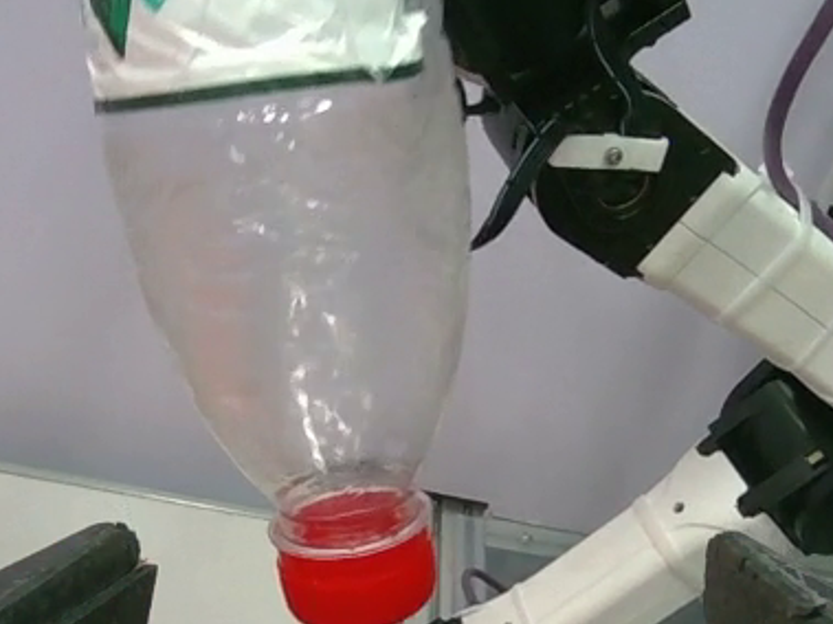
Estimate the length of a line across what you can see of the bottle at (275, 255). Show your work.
True span ~ 5.7 cm
Opposite edges: (140, 279), (469, 221)
Apparent span = sqrt((469 - 140)**2 + (279 - 221)**2) = 334 px
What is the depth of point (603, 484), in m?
0.876
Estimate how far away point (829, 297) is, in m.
0.405
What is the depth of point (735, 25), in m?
0.677
